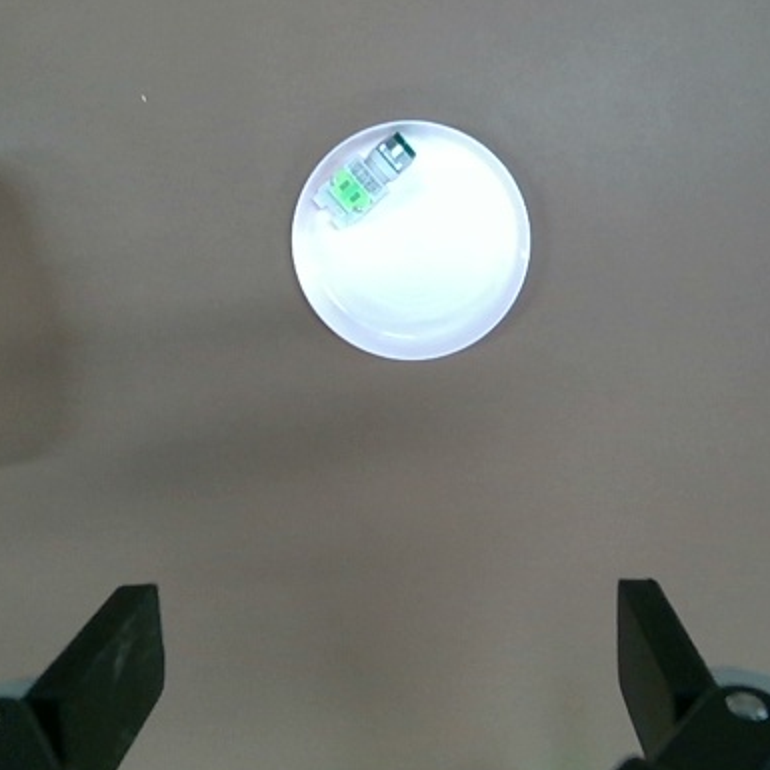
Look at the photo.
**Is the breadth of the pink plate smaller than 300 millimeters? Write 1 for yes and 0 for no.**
1

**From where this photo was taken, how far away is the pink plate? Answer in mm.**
about 617 millimeters

